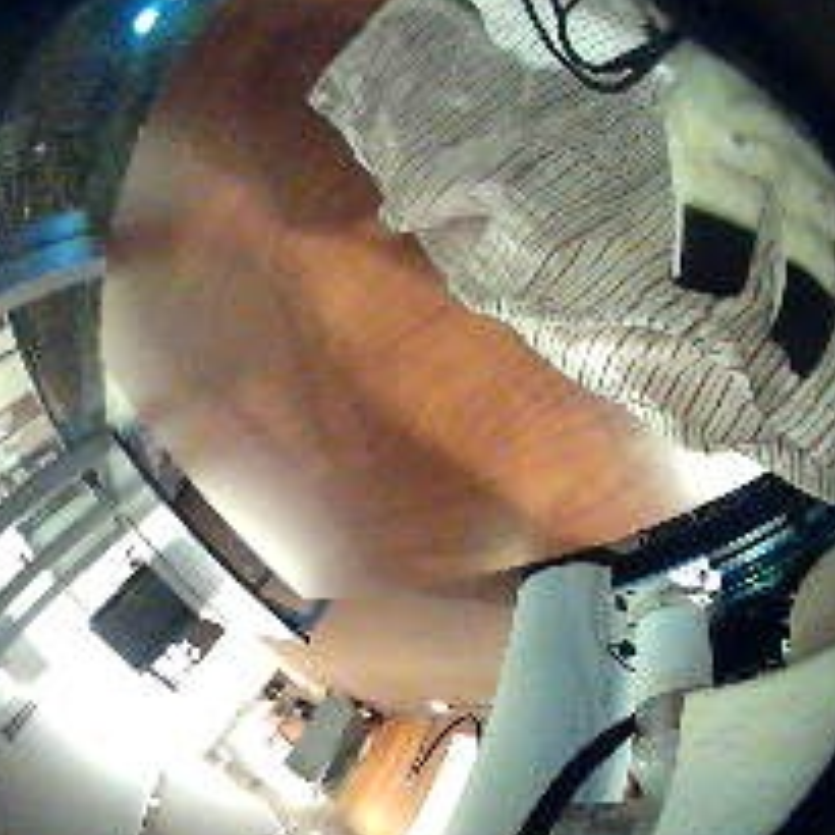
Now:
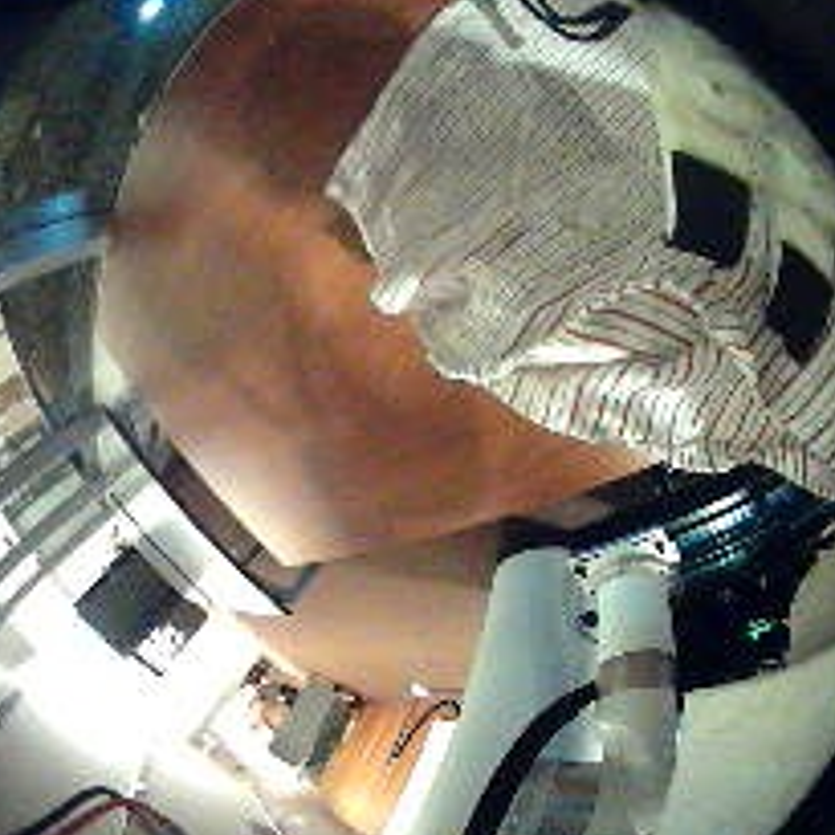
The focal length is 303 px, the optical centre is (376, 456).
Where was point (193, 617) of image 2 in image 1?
[209, 633]
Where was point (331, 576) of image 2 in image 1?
[347, 602]
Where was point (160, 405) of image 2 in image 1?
[167, 431]
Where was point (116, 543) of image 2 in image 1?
[130, 561]
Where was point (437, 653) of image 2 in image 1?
[459, 672]
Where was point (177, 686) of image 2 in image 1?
[192, 701]
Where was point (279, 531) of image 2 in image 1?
[291, 562]
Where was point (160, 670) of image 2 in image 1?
[176, 685]
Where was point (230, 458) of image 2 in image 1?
[239, 487]
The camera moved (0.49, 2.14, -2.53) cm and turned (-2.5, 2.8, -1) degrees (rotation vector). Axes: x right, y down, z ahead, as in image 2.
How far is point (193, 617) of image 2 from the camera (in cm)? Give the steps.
In image 1: (209, 633)
Lens distortion: too large to triangulate
Estimated depth ≈ 496.6 cm
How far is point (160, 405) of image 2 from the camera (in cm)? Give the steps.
In image 1: (167, 431)
Lens distortion: too large to triangulate
Estimated depth ≈ 45.4 cm
